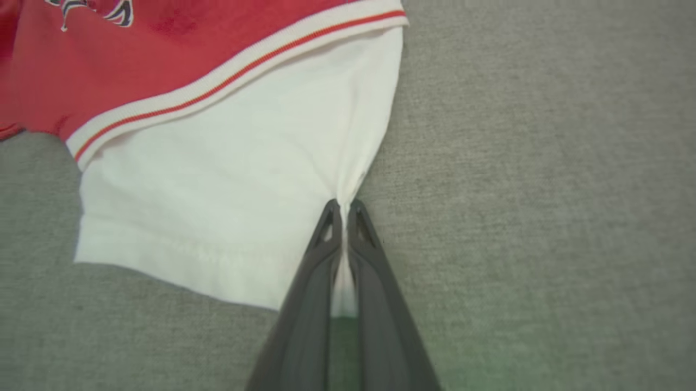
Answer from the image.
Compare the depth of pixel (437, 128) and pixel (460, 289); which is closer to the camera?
pixel (460, 289)
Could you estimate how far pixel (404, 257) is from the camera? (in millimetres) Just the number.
88
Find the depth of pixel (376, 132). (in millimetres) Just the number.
103
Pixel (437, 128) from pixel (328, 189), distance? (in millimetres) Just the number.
50
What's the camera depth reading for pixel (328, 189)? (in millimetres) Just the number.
98
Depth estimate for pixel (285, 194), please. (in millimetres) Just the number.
99
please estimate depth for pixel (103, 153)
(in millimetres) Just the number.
107
